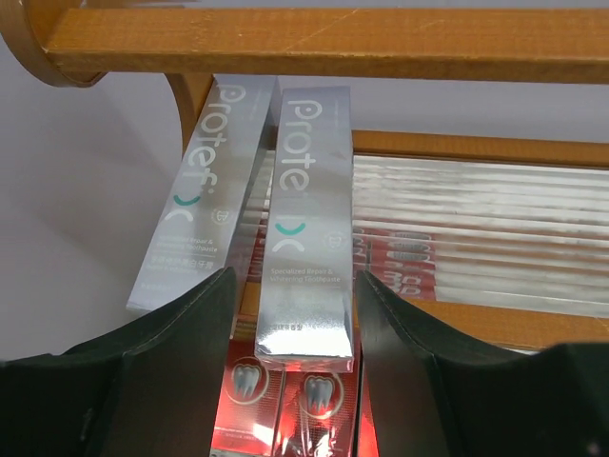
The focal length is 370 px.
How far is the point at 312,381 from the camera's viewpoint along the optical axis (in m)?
0.277

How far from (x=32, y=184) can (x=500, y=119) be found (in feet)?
1.437

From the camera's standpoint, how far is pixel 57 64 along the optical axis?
4.92 inches

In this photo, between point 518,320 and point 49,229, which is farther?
point 49,229

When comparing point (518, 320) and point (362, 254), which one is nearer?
point (518, 320)

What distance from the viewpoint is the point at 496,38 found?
103mm

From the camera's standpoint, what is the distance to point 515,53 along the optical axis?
0.101m

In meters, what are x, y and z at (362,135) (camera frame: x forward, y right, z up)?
(0.267, 0.039, 0.070)

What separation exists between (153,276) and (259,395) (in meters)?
0.142

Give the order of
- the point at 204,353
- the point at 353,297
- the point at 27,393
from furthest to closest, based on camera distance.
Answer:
the point at 353,297 → the point at 204,353 → the point at 27,393

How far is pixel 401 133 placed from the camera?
0.874ft

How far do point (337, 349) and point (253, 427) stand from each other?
0.484ft

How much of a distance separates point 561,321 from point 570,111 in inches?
11.74

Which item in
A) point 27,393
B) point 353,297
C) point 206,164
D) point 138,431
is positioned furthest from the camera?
point 206,164

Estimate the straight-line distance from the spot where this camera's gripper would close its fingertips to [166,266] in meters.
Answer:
0.071

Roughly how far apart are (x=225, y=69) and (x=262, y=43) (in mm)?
15

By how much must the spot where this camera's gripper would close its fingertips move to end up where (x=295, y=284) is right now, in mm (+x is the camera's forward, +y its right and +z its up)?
(25, 1, -5)

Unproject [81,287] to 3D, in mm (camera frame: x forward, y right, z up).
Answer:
(294, -180, -43)

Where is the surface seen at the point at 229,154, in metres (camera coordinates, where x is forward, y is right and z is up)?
(0.215, -0.045, 0.045)

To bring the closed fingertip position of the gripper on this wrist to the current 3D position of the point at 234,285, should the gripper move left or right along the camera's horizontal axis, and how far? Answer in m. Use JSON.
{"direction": "left", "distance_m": 0.025}

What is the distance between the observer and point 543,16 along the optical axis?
10.4 cm

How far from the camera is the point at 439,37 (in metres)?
0.106

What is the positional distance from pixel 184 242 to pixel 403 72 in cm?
13.1

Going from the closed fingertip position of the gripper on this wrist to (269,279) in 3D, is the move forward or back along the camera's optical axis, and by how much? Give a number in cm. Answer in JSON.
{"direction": "forward", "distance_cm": 2.7}

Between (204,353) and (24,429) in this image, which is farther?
(204,353)

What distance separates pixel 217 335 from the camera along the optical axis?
0.127 meters

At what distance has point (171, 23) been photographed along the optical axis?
0.120 meters
